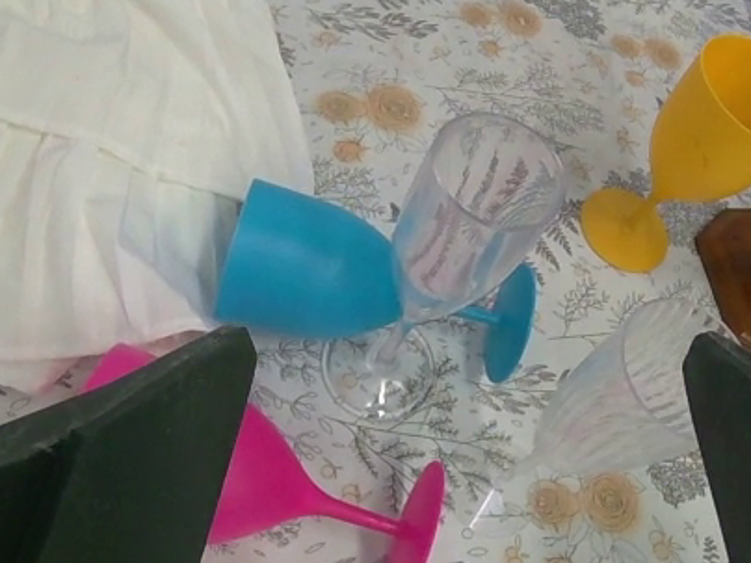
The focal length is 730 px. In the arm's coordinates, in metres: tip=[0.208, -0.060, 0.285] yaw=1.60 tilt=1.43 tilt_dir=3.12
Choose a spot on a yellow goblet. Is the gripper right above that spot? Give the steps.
Yellow goblet: at (711, 149)
Going straight down, the gripper lands at: (292, 557)
Offset right in the picture ~ 0.195 m
Offset up in the picture ~ 0.209 m
Picture right, in the arm's axes = (cos(yaw), sin(yaw)) = (cos(1.60), sin(1.60)) = (-0.029, 1.000)
Picture up, in the arm's axes = (-sin(yaw), cos(yaw)) = (-1.000, -0.029)
Move = offset right * picture right + offset up * picture up = 0.195 * (-0.029, 1.000) + 0.209 * (-1.000, -0.029) = (-0.215, 0.189) m
New position = tip + move = (0.208, -0.060) + (-0.215, 0.189) = (-0.007, 0.129) m
Length of the move = sqrt((-0.215)**2 + 0.189**2) = 0.286 m
Lined up (within 0.02 m)? 0.286 >= 0.02, so no
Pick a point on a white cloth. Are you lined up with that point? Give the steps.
White cloth: at (88, 103)
Going straight down, the gripper lands at: (292, 557)
Offset right in the picture ~ -0.148 m
Offset up in the picture ~ 0.222 m
Picture right, in the arm's axes = (cos(yaw), sin(yaw)) = (cos(1.60), sin(1.60)) = (-0.029, 1.000)
Picture up, in the arm's axes = (-sin(yaw), cos(yaw)) = (-1.000, -0.029)
Move = offset right * picture right + offset up * picture up = -0.148 * (-0.029, 1.000) + 0.222 * (-1.000, -0.029) = (-0.218, -0.154) m
New position = tip + move = (0.208, -0.060) + (-0.218, -0.154) = (-0.010, -0.214) m
Length of the move = sqrt((-0.218)**2 + (-0.154)**2) = 0.267 m
Lined up (within 0.02 m)? 0.267 >= 0.02, so no
